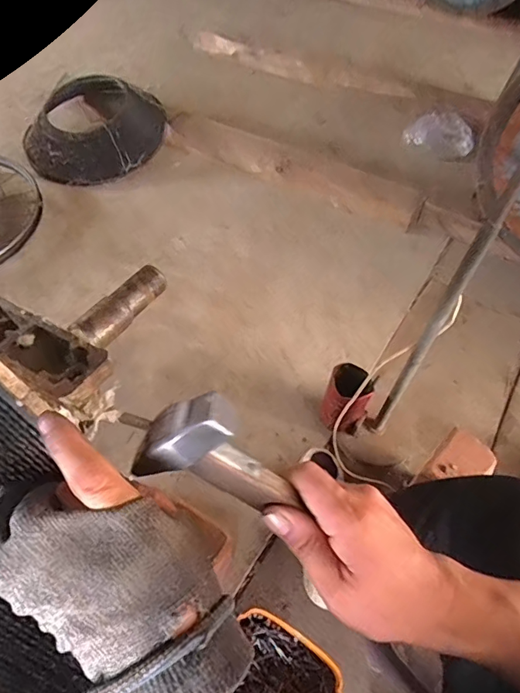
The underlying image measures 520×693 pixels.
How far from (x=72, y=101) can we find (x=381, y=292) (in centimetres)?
127.2

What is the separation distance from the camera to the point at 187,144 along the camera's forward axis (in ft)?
5.12

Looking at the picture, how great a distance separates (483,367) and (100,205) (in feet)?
3.83

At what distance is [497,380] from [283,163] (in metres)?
0.89

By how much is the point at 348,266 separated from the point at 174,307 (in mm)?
520

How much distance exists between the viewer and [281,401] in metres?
1.08

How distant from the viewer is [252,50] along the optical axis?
78.23 inches

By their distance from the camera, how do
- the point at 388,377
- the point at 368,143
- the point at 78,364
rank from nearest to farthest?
the point at 78,364, the point at 388,377, the point at 368,143

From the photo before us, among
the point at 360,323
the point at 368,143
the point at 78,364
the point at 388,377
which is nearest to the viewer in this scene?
the point at 78,364

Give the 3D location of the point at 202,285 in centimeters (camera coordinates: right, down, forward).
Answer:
(-15.4, -16.3, 124.7)

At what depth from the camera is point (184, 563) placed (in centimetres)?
24.8

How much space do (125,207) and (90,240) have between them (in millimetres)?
174

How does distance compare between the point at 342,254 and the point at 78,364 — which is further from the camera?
the point at 342,254

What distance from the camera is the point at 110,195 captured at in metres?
1.46

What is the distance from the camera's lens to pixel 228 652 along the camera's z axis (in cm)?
24.5

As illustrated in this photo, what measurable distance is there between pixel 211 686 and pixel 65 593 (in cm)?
8.6

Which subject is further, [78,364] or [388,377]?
[388,377]

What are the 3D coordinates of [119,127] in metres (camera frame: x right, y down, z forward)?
(-0.444, -0.689, 1.476)

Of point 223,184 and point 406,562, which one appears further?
point 223,184

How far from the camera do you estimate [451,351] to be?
3.732 feet

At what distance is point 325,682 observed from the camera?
16.86 inches

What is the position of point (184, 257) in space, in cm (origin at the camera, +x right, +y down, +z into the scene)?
(-20.9, -24.6, 130.1)

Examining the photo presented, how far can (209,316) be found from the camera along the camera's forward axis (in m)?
1.19
